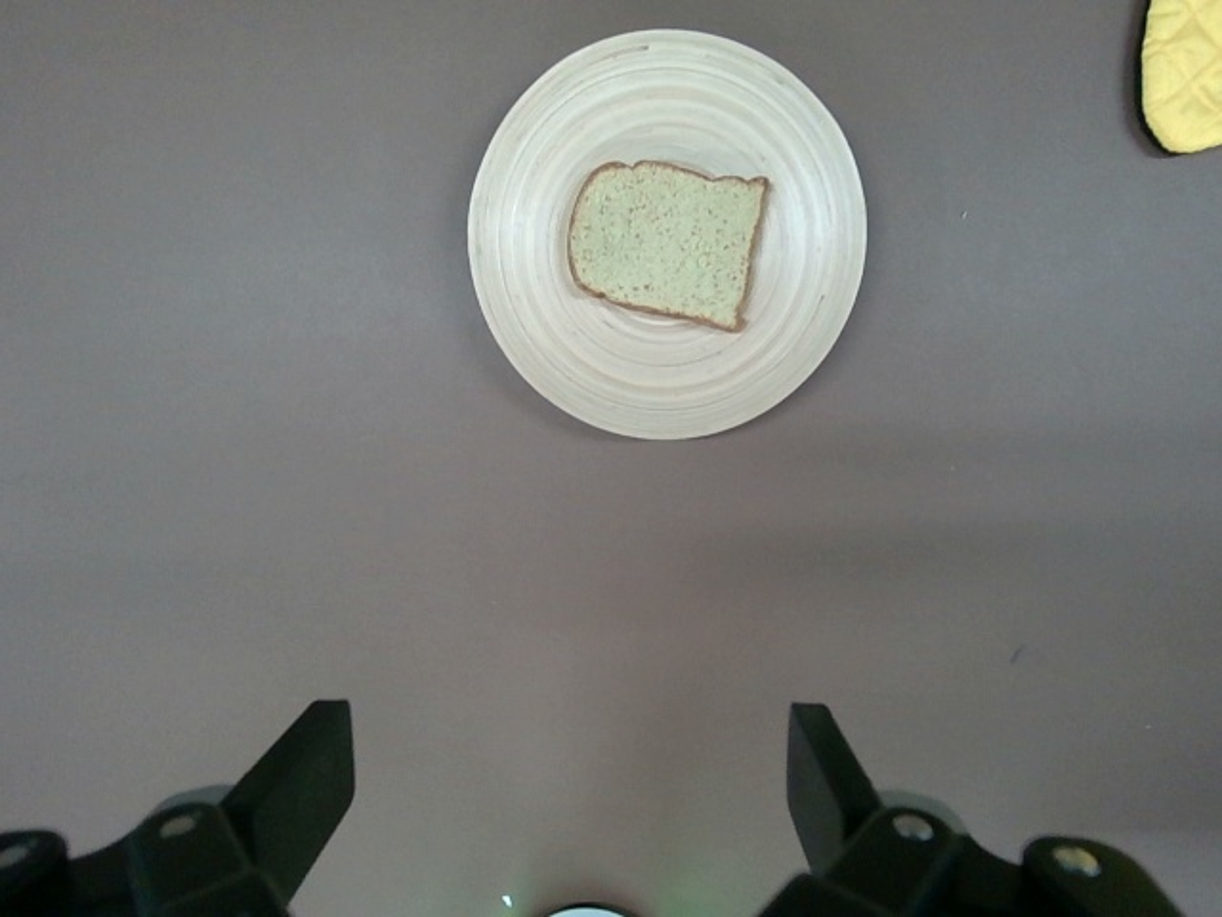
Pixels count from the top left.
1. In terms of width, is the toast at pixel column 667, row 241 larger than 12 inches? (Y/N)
N
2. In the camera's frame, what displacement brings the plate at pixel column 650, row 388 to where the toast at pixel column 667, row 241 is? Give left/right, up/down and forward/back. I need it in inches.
0.5 inches right / 4.3 inches up / 1.1 inches back
